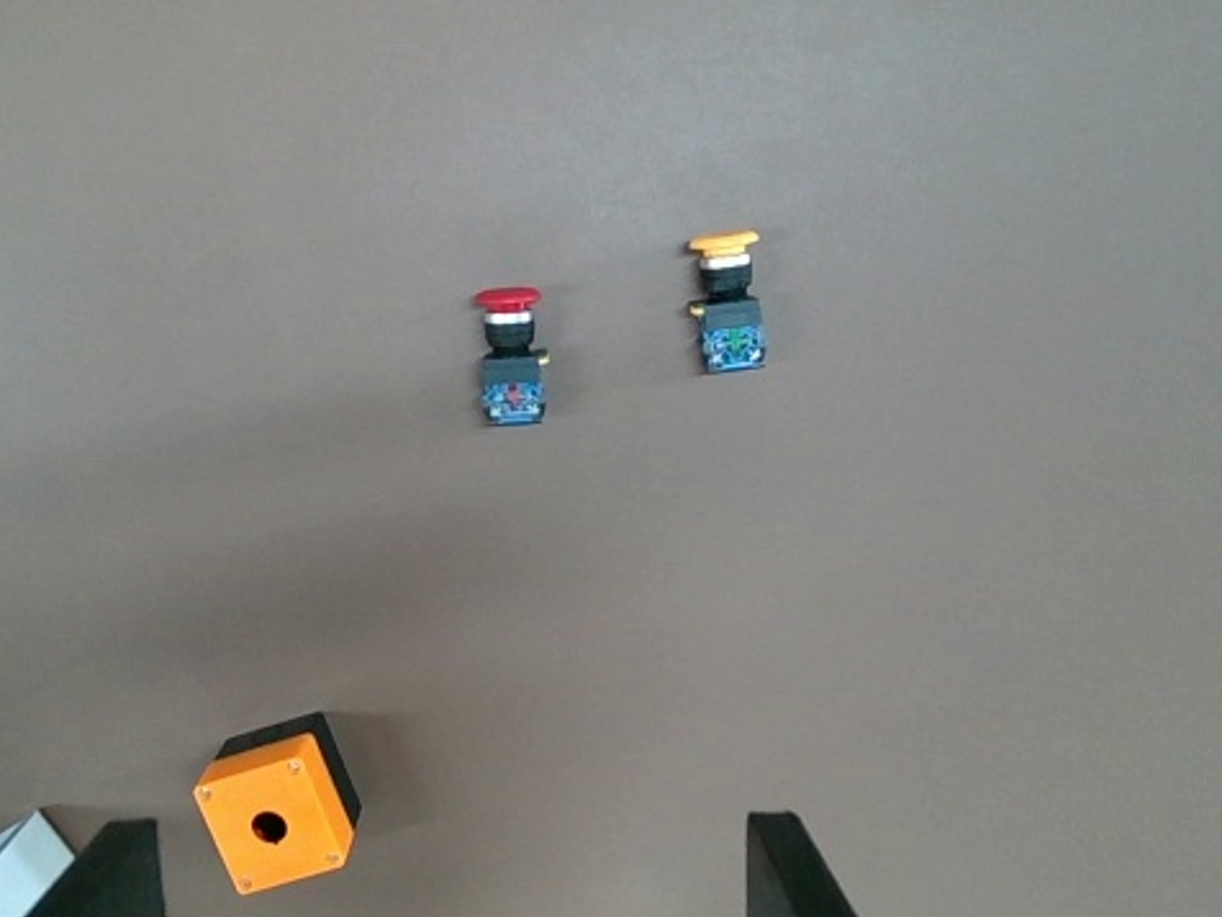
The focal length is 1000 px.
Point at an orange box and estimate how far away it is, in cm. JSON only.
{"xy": [275, 800], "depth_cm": 59.6}
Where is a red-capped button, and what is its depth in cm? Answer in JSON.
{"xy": [499, 299], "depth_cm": 56.8}
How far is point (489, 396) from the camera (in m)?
0.578
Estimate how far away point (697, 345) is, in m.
0.594
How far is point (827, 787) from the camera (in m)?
0.654
